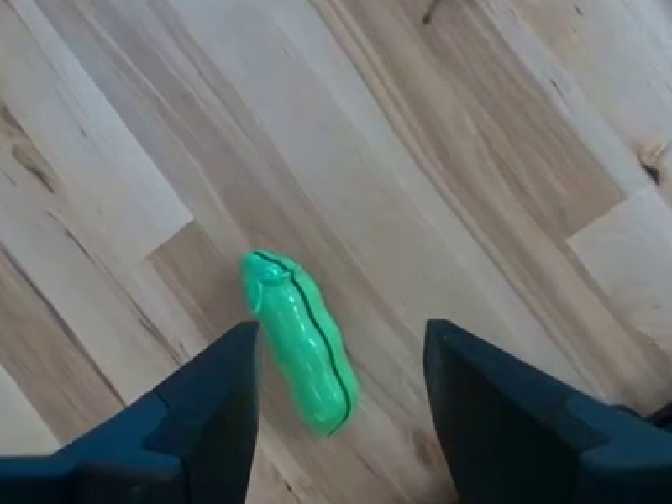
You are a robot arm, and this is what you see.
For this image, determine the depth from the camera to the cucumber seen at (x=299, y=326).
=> I'd estimate 0.242m.
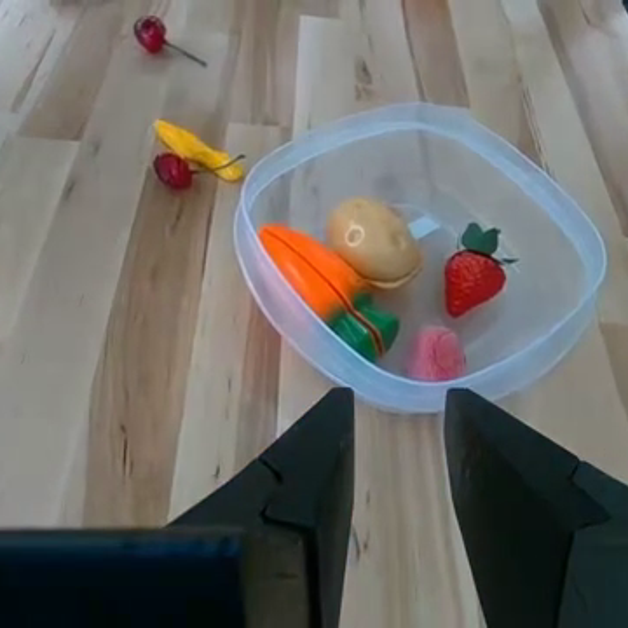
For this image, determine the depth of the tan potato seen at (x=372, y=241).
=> I'd estimate 0.284m.
